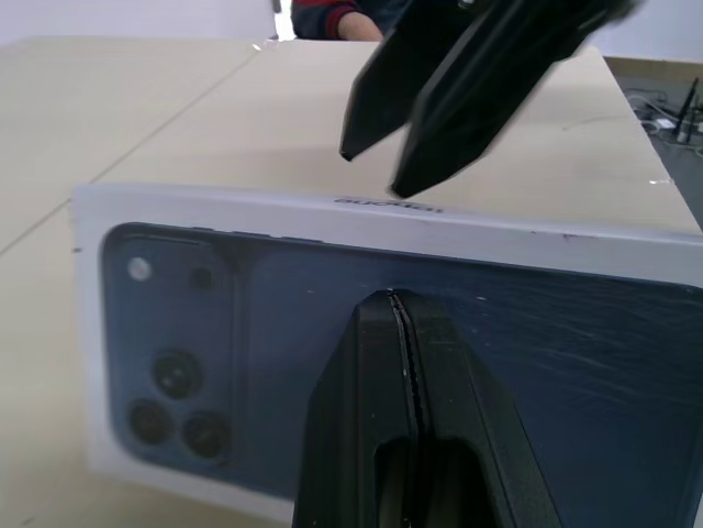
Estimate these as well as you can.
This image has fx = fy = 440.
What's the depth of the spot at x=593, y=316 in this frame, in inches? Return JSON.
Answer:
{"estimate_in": 3.8}
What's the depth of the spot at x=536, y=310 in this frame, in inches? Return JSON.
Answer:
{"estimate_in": 3.9}
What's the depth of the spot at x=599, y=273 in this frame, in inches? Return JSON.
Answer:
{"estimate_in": 3.8}
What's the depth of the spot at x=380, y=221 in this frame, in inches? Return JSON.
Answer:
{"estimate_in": 4.0}
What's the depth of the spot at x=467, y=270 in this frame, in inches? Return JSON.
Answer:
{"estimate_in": 3.9}
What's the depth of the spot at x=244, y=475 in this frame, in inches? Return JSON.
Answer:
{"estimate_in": 4.6}
